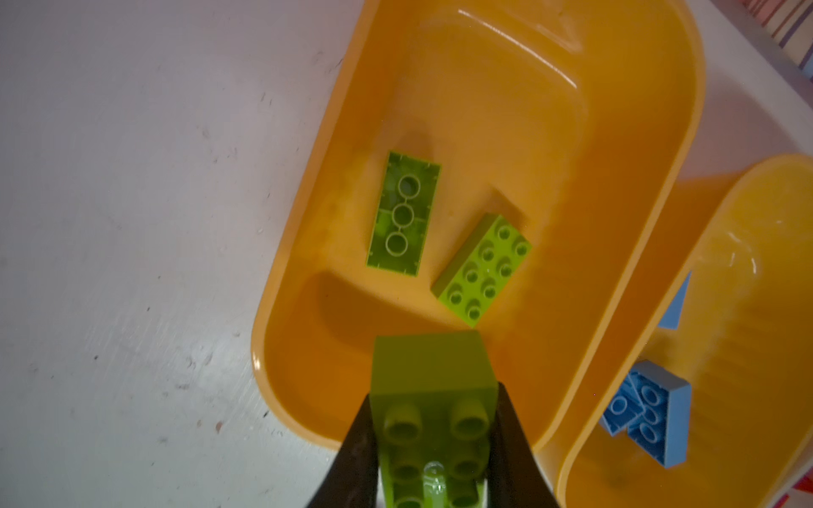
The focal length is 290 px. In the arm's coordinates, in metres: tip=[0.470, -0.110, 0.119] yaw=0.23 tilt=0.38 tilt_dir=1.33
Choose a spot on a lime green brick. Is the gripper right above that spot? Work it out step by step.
Lime green brick: at (433, 387)
Going straight down, the gripper lands at: (407, 414)
Gap right in the image ≈ 0.003 m
Gap up in the image ≈ 0.021 m
Image right, in the arm's axes = (cos(yaw), sin(yaw)) = (cos(0.23), sin(0.23)) = (0.974, 0.228)
Image up, in the arm's axes = (-sin(yaw), cos(yaw)) = (-0.228, 0.974)
Move = gap right * image right + gap up * image up = 0.003 * (0.974, 0.228) + 0.021 * (-0.228, 0.974) = (-0.002, 0.021) m
Target = tip + move = (0.470, -0.110) + (-0.002, 0.021) = (0.468, -0.089) m
Distance to move = sqrt((-0.002)^2 + 0.021^2) = 0.021 m
Lined up (within 0.02 m)? 0.021 >= 0.02, so no
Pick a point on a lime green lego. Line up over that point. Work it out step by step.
Lime green lego: at (495, 249)
Going straight down, the gripper lands at: (407, 414)
Gap right in the image ≈ 0.071 m
Gap up in the image ≈ 0.039 m
Image right, in the arm's axes = (cos(yaw), sin(yaw)) = (cos(0.23), sin(0.23)) = (0.974, 0.228)
Image up, in the arm's axes = (-sin(yaw), cos(yaw)) = (-0.228, 0.974)
Move = gap right * image right + gap up * image up = 0.071 * (0.974, 0.228) + 0.039 * (-0.228, 0.974) = (0.060, 0.054) m
Target = tip + move = (0.470, -0.110) + (0.060, 0.054) = (0.530, -0.056) m
Distance to move = sqrt(0.060^2 + 0.054^2) = 0.081 m
Lined up already (within 0.02 m)? 0.081 >= 0.02, so no
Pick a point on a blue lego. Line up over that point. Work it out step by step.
Blue lego: at (659, 429)
Going straight down, the gripper lands at: (407, 414)
Gap right in the image ≈ 0.212 m
Gap up in the image ≈ -0.098 m
Image right, in the arm's axes = (cos(yaw), sin(yaw)) = (cos(0.23), sin(0.23)) = (0.974, 0.228)
Image up, in the arm's axes = (-sin(yaw), cos(yaw)) = (-0.228, 0.974)
Move = gap right * image right + gap up * image up = 0.212 * (0.974, 0.228) + (-0.098) * (-0.228, 0.974) = (0.229, -0.047) m
Target = tip + move = (0.470, -0.110) + (0.229, -0.047) = (0.699, -0.157) m
Distance to move = sqrt(0.229^2 + (-0.047)^2) = 0.234 m
Lined up already (within 0.02 m)? 0.234 >= 0.02, so no
